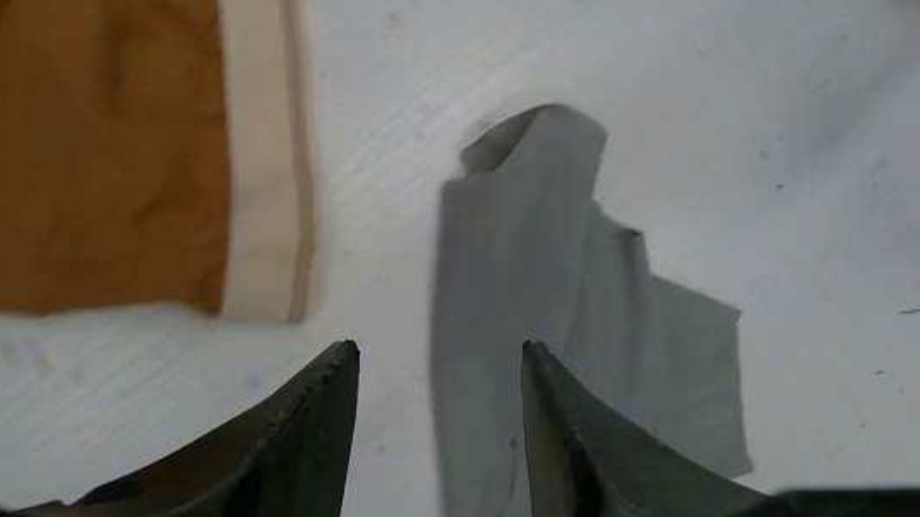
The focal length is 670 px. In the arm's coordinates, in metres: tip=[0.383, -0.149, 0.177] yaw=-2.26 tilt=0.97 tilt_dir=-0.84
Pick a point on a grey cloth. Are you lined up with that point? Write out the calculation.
Grey cloth: pixel (533, 266)
Where the gripper would land if lowered straight down: (380, 329)
Error right in the picture ≈ 0.074 m
Error up in the picture ≈ 0.030 m
Picture right, in the arm's axes = (cos(yaw), sin(yaw)) = (cos(-2.26), sin(-2.26)) = (-0.636, -0.772)
Picture up, in the arm's axes = (-sin(yaw), cos(yaw)) = (0.772, -0.636)
Move = error right × picture right + error up × picture up = 0.074 × (-0.636, -0.772) + 0.030 × (0.772, -0.636) = (-0.024, -0.076) m
Goal = tip + move = (0.383, -0.149) + (-0.024, -0.076) = (0.359, -0.225) m
Length of the move = √((-0.024)² + (-0.076)²) = 0.080 m
Lined up (within 0.02 m)? 0.080 ≥ 0.02, so no
